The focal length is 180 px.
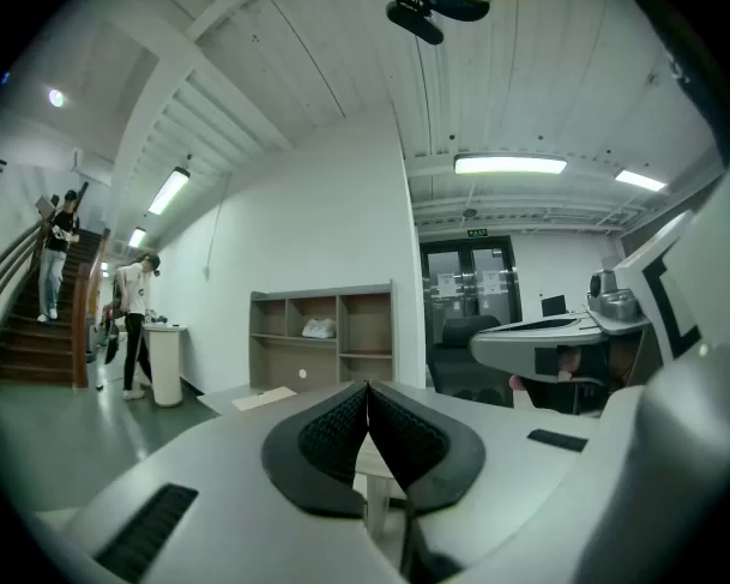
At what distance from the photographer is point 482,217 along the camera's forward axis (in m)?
2.89

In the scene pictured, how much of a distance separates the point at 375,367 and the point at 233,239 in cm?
169.3

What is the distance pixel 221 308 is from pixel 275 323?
774 millimetres

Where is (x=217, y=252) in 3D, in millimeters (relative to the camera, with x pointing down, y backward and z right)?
(-409, -1549, -1525)

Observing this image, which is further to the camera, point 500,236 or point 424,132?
point 500,236

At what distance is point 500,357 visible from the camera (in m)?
0.12

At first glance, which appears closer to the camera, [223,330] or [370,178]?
[370,178]

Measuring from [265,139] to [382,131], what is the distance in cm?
128.4

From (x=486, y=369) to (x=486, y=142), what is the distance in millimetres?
2185

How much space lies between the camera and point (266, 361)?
108.8 centimetres

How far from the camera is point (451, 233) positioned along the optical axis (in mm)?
3142

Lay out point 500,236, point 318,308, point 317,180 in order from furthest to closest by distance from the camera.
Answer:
point 500,236 > point 317,180 > point 318,308

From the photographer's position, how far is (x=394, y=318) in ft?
2.47

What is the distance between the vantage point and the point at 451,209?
2.38m

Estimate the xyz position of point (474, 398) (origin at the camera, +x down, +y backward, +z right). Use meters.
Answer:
(0.584, -0.818, 0.595)

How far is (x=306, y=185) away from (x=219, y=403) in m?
1.50

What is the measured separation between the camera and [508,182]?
1.83 meters

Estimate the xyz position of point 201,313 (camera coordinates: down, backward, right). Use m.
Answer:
(0.227, -1.508, -1.701)

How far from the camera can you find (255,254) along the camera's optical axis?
130.0 centimetres

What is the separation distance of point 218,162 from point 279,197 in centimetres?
133.9

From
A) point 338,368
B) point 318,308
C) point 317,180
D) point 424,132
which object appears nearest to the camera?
point 338,368

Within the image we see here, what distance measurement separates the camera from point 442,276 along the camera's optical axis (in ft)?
10.94

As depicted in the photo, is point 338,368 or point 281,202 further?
point 281,202
